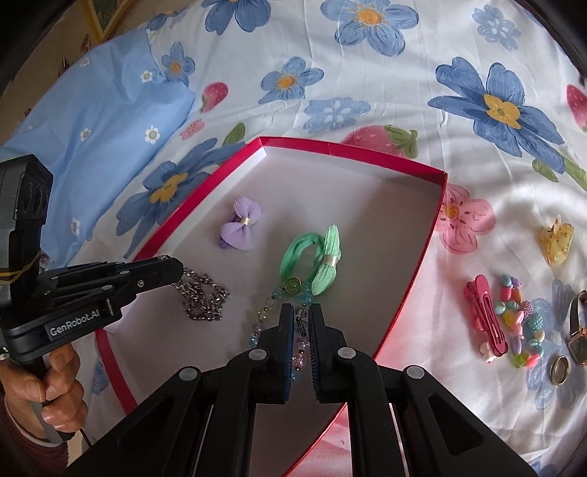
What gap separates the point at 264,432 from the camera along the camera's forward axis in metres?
0.102

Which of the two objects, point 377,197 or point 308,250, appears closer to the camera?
point 308,250

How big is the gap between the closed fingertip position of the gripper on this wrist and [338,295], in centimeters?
2.9

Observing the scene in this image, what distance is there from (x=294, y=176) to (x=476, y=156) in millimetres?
217

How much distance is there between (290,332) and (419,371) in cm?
5.4

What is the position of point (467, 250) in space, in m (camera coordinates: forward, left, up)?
(0.143, -0.136, 0.000)

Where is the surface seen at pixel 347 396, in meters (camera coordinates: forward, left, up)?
(0.061, -0.016, -0.047)

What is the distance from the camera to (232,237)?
7.09 inches

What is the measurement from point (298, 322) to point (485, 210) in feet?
0.624

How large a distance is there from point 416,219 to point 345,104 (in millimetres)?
277

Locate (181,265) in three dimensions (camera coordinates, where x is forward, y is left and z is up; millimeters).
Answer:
(159, 91, -11)

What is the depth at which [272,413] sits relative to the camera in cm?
10.9

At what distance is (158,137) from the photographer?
46.6 cm

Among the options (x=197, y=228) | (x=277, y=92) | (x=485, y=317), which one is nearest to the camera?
(x=485, y=317)

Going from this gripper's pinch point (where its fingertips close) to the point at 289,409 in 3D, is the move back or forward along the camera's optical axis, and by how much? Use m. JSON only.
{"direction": "back", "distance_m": 0.021}

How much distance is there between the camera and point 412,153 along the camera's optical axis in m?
0.217

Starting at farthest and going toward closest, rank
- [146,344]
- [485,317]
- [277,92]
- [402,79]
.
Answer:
[277,92] > [402,79] > [146,344] > [485,317]

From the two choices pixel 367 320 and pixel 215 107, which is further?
pixel 215 107

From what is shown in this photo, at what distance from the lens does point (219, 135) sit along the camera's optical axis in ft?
1.321

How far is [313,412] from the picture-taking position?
10.3 cm

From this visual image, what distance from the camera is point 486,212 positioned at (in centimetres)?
15.0

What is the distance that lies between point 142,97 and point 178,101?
0.151m

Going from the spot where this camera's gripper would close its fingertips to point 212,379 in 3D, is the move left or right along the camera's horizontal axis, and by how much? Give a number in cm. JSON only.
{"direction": "left", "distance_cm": 2.9}

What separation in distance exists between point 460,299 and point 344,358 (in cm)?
10.9

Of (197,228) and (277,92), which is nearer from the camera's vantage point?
(197,228)

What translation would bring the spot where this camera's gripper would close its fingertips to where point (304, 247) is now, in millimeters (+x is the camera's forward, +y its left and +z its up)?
(25, -3, 39)

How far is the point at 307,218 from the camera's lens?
186 millimetres
